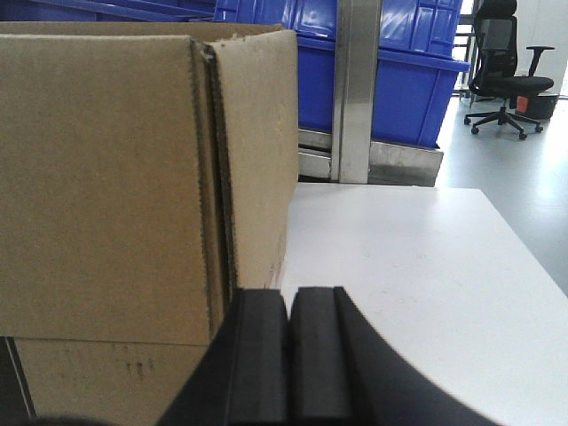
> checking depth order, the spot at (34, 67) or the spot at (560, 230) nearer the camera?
The spot at (34, 67)
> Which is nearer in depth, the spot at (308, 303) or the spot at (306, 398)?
The spot at (306, 398)
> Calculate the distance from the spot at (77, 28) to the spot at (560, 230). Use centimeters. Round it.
Around 262 cm
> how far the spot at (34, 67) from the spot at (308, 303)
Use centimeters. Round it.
Around 14 cm
